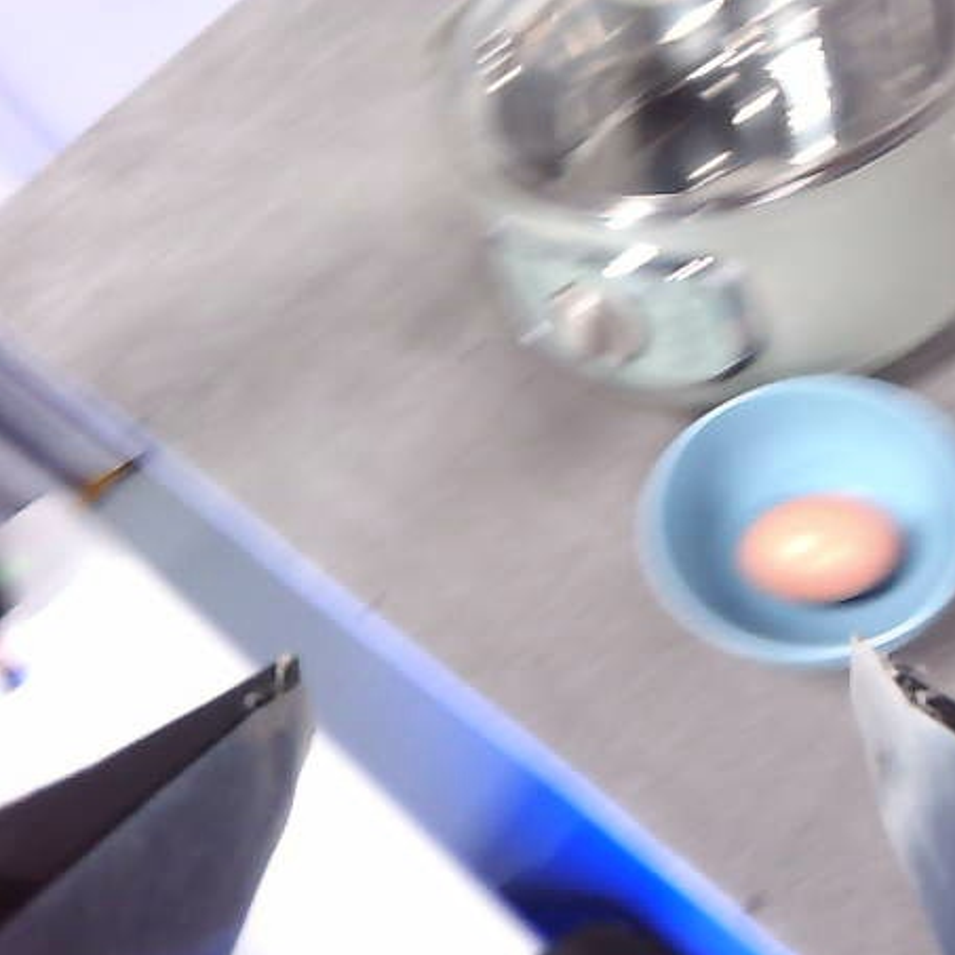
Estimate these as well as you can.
Q: Suppose a robot must pull the bowl at pixel <869, 439>, not push it, so it ends up further off-centre in the image. Which side of the bowl at pixel <869, 439> should the gripper hold, left or right?
A: Right.
Q: If one arm comes in from the left edge of the photo and another from the right, which arm is farther from the egg at pixel <821, 549>, left or right?
A: Left.
Q: To move the lid farther from the middle of the picture, which way would it have to go, right or left?
A: Right.
